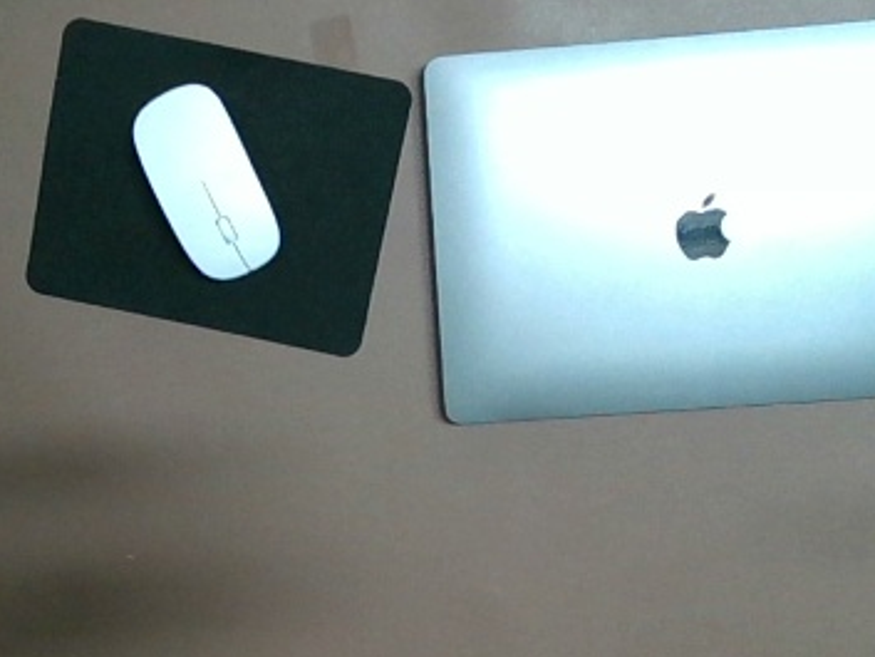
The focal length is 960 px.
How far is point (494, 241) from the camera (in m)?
0.554
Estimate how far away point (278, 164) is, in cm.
56.0
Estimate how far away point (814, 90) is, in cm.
53.2
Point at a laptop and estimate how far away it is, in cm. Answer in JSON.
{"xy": [695, 221], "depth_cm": 54.6}
